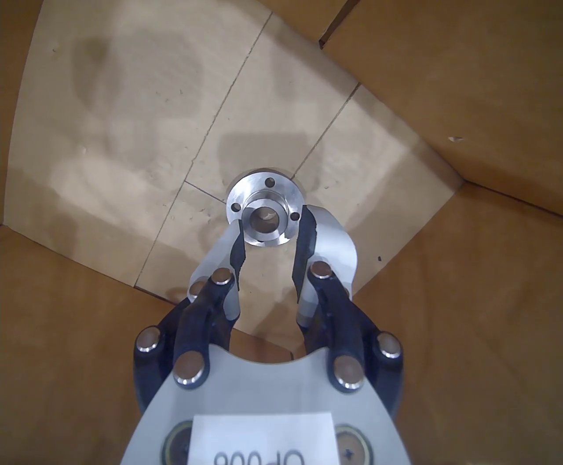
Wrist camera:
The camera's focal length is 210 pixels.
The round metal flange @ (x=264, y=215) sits 150 mm from the camera.
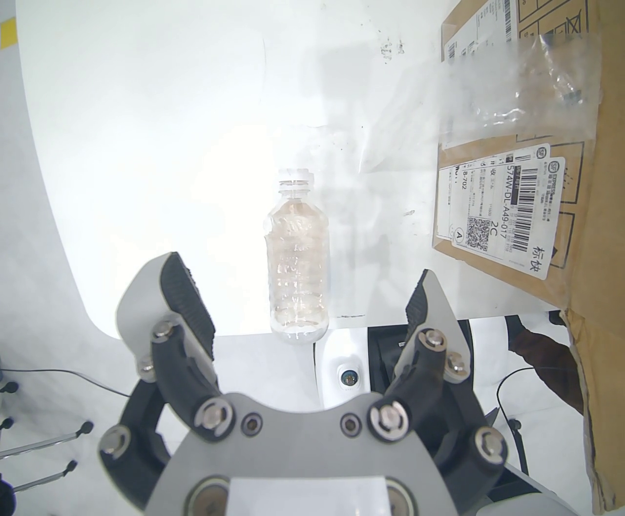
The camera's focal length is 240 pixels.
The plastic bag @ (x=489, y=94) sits 172 mm from the camera.
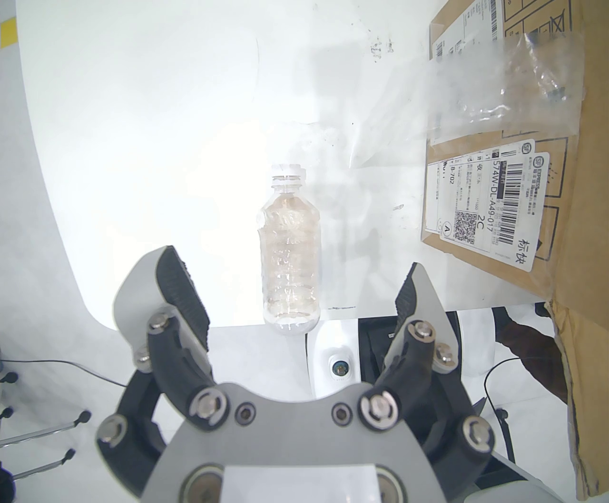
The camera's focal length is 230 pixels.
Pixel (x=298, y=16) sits 214 mm from the camera.
